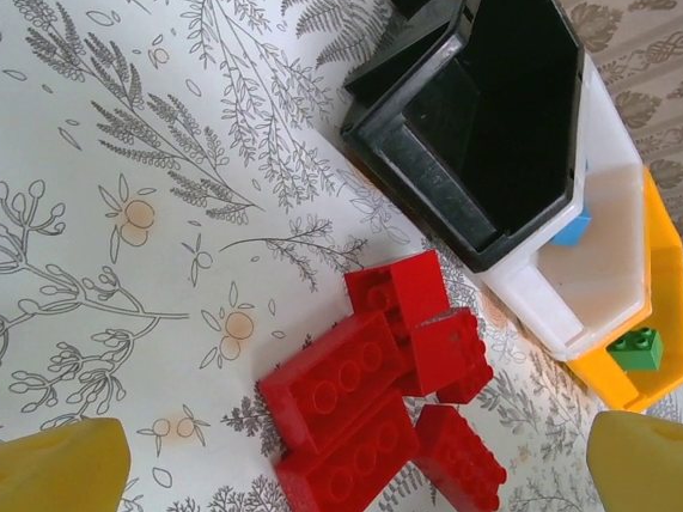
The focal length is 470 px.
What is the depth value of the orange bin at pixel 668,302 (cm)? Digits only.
41.5
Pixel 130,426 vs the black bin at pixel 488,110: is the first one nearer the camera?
Yep
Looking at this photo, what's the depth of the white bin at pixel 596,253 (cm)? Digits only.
35.6
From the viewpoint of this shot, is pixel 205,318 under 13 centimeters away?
Nope
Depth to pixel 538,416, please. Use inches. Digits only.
13.8
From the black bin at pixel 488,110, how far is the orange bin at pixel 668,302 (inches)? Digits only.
9.8
